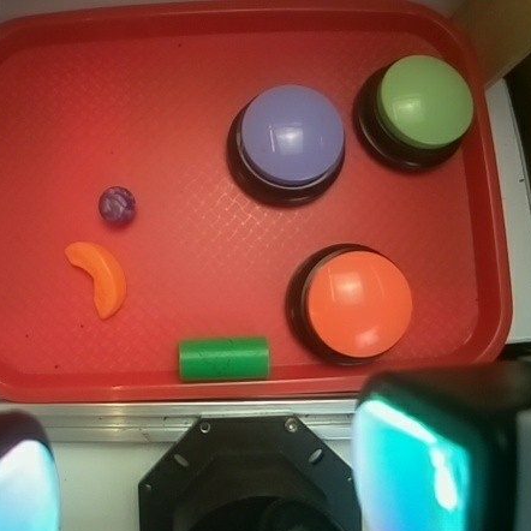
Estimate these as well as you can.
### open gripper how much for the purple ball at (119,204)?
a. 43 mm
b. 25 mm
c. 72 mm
b.

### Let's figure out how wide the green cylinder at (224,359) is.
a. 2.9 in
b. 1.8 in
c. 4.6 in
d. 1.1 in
d.

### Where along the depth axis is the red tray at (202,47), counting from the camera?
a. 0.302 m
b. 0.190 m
a.

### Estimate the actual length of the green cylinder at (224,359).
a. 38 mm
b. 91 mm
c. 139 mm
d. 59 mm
d.

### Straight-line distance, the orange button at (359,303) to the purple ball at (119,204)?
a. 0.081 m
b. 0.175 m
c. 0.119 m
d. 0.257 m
b.

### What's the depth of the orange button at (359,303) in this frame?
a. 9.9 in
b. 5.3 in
a.

